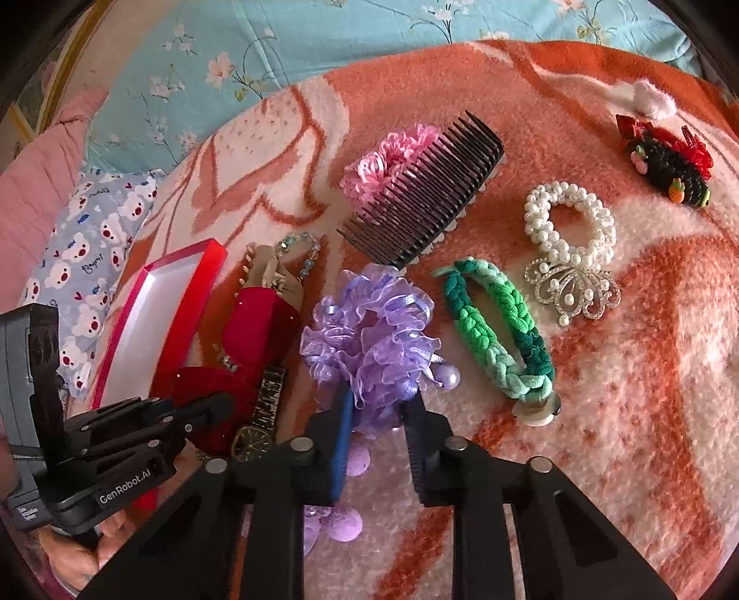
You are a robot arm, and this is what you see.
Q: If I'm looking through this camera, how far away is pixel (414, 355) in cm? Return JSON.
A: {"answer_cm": 11.3}
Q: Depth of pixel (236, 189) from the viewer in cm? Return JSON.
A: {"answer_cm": 34.0}
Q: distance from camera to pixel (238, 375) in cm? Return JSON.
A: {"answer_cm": 16.8}
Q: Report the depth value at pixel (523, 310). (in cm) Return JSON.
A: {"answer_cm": 11.3}
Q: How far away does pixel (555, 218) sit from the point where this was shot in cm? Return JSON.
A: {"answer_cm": 13.7}
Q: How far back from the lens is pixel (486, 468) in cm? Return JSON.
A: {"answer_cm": 6.6}
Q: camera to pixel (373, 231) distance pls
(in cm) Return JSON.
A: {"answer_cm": 16.6}
